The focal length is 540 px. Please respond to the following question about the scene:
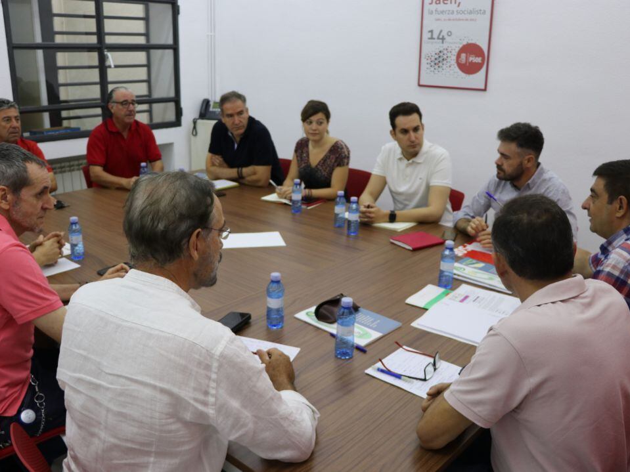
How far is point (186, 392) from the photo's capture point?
3.67ft

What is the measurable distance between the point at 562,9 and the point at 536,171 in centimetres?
156

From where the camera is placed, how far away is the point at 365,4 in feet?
16.1

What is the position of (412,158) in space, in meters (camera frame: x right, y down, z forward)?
(0.65, -0.52, 3.65)

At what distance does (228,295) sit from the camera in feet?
7.39

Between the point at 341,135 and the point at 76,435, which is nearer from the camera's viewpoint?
the point at 76,435

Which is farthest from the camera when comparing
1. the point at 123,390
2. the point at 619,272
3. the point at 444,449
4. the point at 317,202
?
the point at 317,202

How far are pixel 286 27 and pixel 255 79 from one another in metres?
0.69

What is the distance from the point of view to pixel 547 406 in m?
1.28

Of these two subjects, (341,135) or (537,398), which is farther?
(341,135)

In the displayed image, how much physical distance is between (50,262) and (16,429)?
1.29 m

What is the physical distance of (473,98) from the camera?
443 cm

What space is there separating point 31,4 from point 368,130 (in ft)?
10.6

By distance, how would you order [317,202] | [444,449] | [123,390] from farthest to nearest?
[317,202], [444,449], [123,390]

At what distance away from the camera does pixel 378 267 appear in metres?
2.57

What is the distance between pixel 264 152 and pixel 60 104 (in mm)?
2287

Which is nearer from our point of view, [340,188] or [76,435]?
[76,435]

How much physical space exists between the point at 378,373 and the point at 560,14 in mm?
3397

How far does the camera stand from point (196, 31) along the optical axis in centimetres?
610

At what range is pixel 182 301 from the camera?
1252 millimetres

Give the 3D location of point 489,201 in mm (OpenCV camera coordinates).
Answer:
(1068, -210, 3334)

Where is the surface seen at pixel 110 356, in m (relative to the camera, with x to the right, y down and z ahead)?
(-0.44, 0.26, 1.16)

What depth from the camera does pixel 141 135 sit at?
446cm
